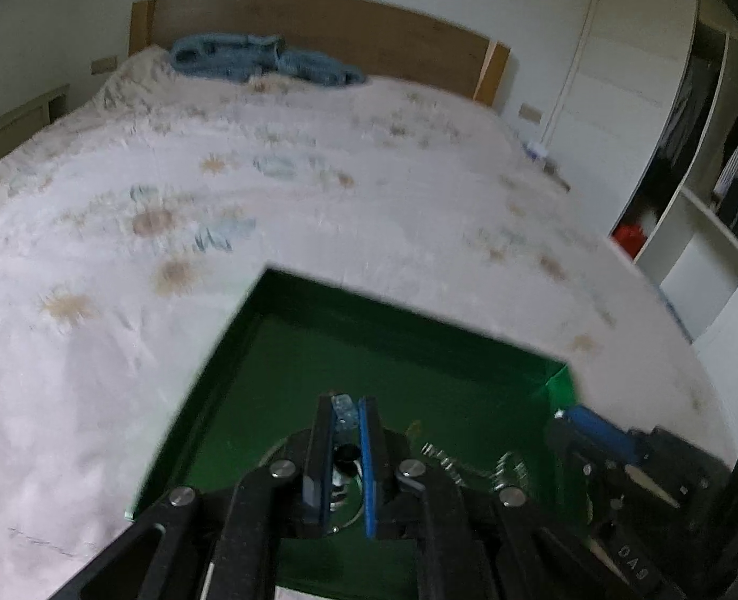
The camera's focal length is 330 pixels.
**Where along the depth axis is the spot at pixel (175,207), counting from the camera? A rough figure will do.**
35 centimeters

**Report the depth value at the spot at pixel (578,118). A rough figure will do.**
139 centimeters

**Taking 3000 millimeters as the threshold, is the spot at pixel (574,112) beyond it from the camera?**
no

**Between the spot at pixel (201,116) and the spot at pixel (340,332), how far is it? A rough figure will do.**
76 centimeters

